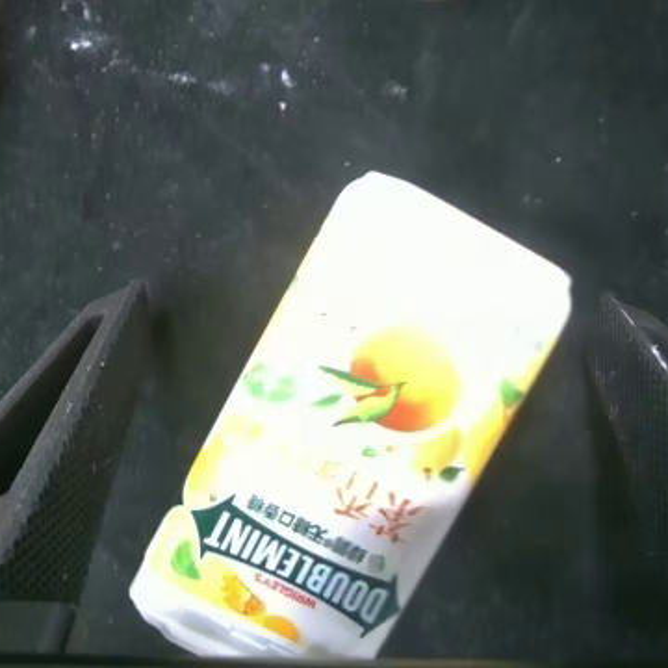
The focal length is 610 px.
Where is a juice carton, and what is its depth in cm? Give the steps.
Location: (355, 427)
Edges: (237, 382), (461, 507)
Size in the image = √((461 − 237)² + (507 − 382)²) = 257 px
Real size ≈ 4.0 cm
Depth = focal length × real size / size in the image = 610 × 4.0 / 257 = 9.5 cm
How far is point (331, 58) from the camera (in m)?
0.126
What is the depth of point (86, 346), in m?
0.107
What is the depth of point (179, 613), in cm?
9.4
